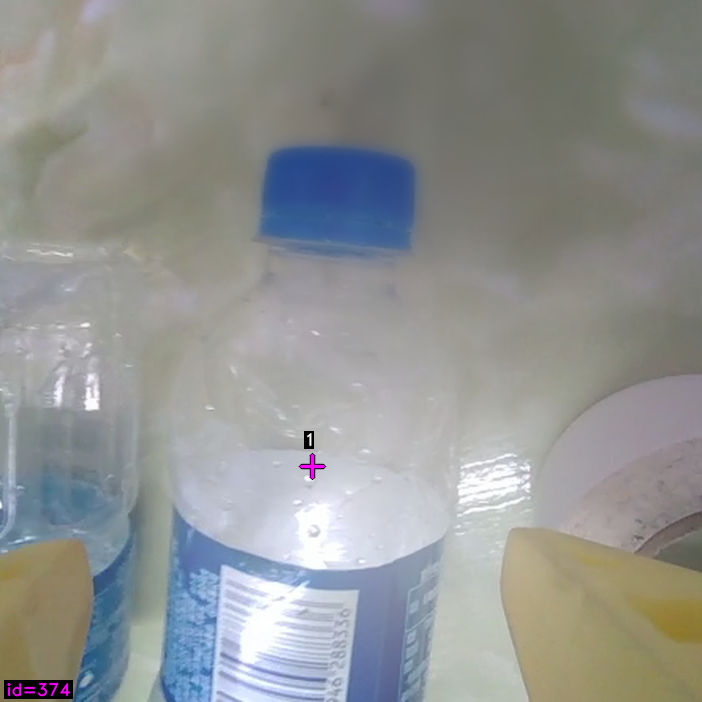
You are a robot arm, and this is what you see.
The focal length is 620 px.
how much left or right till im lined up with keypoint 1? right 0.003 meters
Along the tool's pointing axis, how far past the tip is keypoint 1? 0.019 meters
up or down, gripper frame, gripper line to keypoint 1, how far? up 0.003 meters
